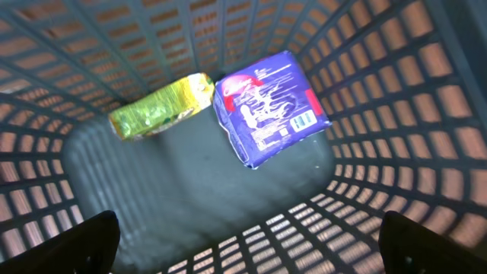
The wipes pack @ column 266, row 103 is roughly 12.6 cm across.
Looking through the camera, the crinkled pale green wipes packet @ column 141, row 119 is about 30.3 cm away.
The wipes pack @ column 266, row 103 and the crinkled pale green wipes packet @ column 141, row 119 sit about 15.8 cm from each other.
